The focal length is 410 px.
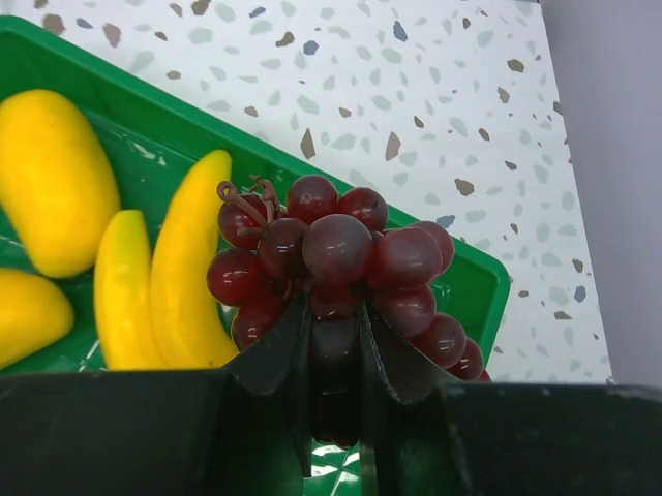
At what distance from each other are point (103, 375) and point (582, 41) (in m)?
0.528

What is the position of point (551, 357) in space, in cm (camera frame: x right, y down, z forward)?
(18.5, 8.9, 35.1)

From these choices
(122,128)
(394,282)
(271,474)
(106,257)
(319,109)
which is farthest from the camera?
(319,109)

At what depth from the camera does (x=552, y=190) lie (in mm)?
384

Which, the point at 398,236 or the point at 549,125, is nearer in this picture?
the point at 398,236

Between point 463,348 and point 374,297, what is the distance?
3.7 cm

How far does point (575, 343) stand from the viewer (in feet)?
1.180

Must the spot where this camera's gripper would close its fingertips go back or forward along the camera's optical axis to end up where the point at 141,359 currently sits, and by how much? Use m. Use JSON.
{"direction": "forward", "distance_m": 0.075}

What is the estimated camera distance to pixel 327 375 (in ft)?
0.344

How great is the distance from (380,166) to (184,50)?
0.185 m

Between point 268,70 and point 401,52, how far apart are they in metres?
0.126

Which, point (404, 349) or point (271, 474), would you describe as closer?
point (271, 474)

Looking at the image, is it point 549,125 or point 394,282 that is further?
point 549,125

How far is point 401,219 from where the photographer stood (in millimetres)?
270

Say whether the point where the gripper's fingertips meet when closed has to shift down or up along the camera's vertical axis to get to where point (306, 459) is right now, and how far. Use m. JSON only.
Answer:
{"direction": "down", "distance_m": 0.029}

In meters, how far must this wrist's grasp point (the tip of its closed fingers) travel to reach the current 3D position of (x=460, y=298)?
0.191

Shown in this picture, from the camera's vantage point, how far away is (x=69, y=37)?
1.004 feet

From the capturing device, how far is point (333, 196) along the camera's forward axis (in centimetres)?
15.3

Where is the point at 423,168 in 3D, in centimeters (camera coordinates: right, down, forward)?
(7.4, -7.5, 35.6)

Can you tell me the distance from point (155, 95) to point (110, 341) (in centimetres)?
15.0

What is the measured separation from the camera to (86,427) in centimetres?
3.1

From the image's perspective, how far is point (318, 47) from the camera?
0.354m

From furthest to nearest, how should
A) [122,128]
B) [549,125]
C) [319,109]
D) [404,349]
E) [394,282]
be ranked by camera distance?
[549,125], [319,109], [122,128], [394,282], [404,349]

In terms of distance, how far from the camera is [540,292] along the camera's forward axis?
36.1 centimetres

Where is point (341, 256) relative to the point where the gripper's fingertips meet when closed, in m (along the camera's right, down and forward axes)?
(0.002, -0.017, -0.029)

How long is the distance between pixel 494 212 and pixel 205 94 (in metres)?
0.266

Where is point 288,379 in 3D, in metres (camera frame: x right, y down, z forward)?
(-0.009, 0.022, 0.072)
